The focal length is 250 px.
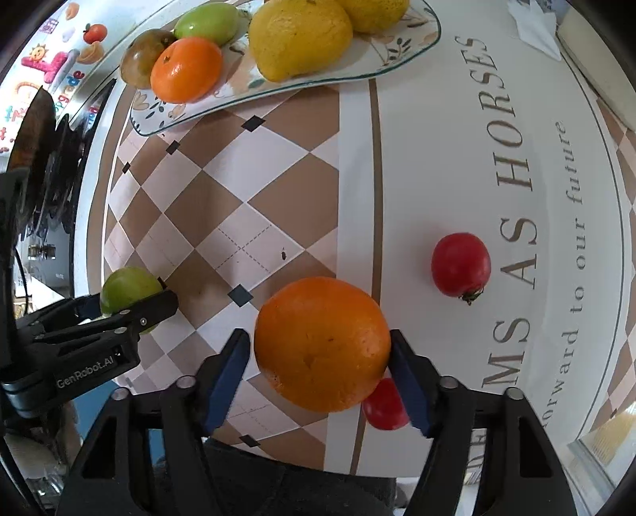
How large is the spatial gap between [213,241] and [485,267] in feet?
0.52

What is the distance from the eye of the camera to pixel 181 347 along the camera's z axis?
6.57 inches

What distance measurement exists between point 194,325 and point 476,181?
0.680ft

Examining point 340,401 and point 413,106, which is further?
point 413,106

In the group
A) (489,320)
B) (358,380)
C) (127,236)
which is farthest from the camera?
(127,236)

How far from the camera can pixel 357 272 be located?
0.431 ft

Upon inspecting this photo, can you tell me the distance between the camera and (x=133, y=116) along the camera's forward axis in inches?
5.80

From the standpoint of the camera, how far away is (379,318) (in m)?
0.10

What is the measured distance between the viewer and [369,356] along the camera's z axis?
0.302 feet

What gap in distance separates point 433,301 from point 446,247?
0.03 meters

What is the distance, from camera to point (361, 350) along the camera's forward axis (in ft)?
0.30

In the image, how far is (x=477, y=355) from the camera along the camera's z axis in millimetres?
115

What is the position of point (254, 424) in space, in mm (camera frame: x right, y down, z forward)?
(-47, 114, 153)

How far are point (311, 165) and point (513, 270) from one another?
0.13 meters

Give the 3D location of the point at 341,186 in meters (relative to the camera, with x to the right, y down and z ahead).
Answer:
(0.014, -0.046, 0.132)

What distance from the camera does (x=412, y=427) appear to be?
4.89 inches

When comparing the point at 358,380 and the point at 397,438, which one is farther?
the point at 397,438

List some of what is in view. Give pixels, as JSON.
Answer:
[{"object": "green fruit", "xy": [207, 24]}, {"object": "brownish fruit", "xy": [143, 57]}, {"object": "mandarin", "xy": [186, 69]}, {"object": "floral plate", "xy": [397, 52]}]
